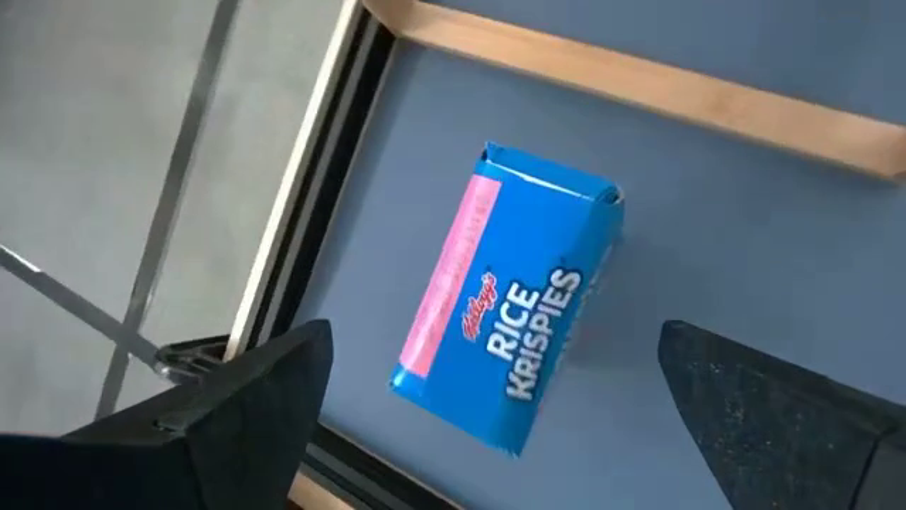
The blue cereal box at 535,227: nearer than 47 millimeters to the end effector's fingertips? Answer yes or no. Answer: yes
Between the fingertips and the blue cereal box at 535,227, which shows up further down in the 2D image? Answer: the fingertips
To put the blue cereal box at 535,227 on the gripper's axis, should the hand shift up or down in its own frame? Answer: up
